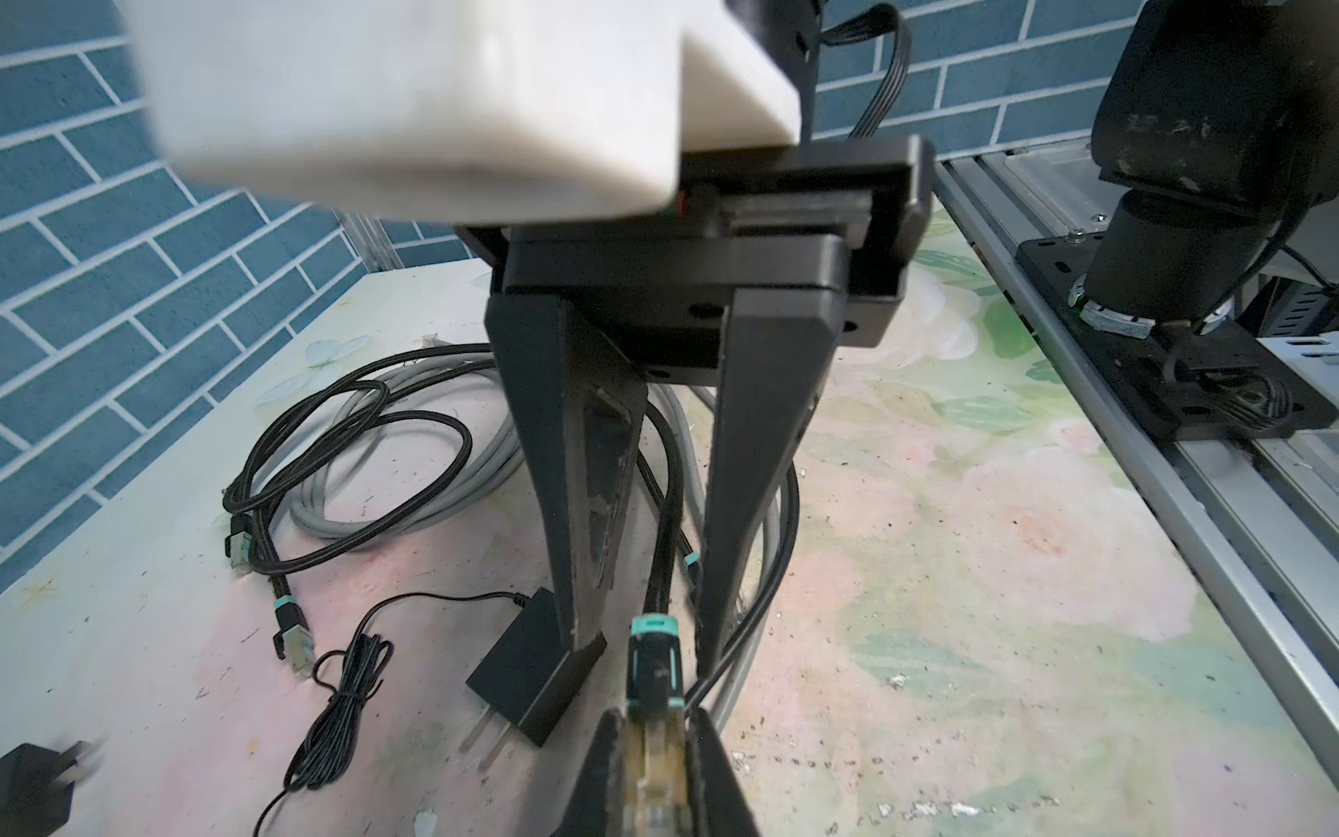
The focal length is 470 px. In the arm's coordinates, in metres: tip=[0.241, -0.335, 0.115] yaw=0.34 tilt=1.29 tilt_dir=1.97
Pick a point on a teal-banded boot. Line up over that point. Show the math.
Teal-banded boot: at (654, 663)
Spot straight below the gripper: (647, 729)
Gap right in the picture ≈ 0.002 m
Gap up in the picture ≈ 0.010 m
Picture right, in the arm's axes = (cos(yaw), sin(yaw)) = (cos(0.34), sin(0.34)) = (0.943, 0.333)
Picture up, in the arm's axes = (-sin(yaw), cos(yaw)) = (-0.333, 0.943)
Move = gap right × picture right + gap up × picture up = 0.002 × (0.943, 0.333) + 0.010 × (-0.333, 0.943) = (-0.001, 0.010) m
Target = tip + move = (0.241, -0.335) + (-0.001, 0.010) = (0.240, -0.325) m
Length of the move = √((-0.001)² + 0.010²) = 0.010 m
Already lined up (within 0.02 m)? 0.010 < 0.02, so yes
